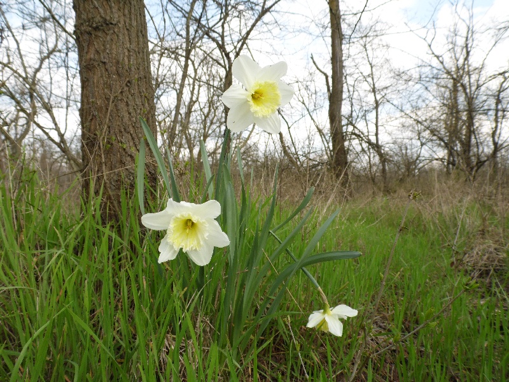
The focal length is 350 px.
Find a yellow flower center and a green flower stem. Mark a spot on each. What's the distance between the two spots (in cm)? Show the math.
Yellow flower center: pixel (187, 232), depth ≈ 38.0 cm
Green flower stem: pixel (304, 271), depth ≈ 40.2 cm
Offset across the image ≈ 13.7 cm
Depth offset = 40.2 - 38.0 = 2.2 cm
Total distance = sqrt(offset across the image^2 + depth offset^2) = sqrt(13.7^2 + 2.2^2) = 13.9 cm
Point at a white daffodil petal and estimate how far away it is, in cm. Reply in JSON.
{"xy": [245, 70], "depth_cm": 39.8}
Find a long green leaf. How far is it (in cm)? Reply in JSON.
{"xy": [141, 176], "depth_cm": 42.4}
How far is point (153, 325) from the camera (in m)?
0.392
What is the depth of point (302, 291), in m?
0.559
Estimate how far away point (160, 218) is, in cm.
37.6
